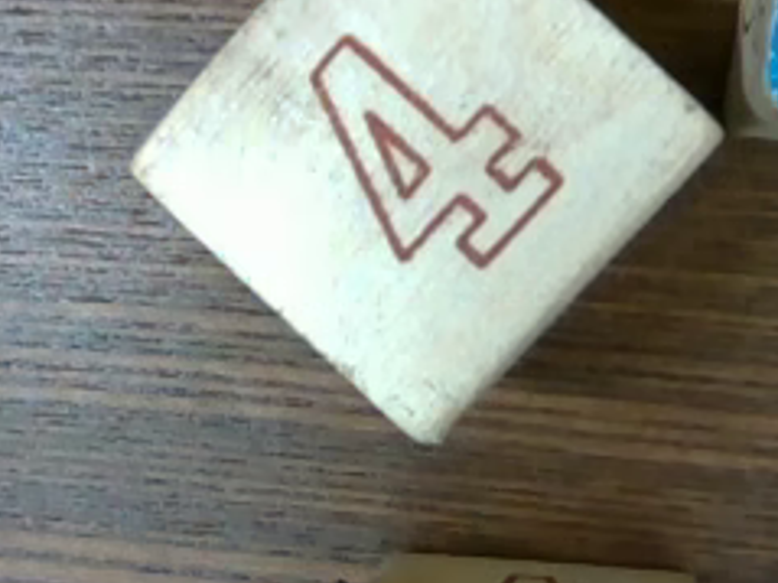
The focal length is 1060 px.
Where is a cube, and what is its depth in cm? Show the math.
Position in the image: (418, 151)
Edges: (267, 5), (575, 290)
Size in pixels = sqrt((575 - 267)**2 + (290 - 5)**2) = 420 px
Real size ~ 2.9 cm
Depth = focal length * real size / size in pixels = 1060 * 2.9 / 420 = 7.3 cm
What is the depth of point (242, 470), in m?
0.107
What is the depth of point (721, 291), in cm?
10.2
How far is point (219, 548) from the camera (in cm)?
10.8
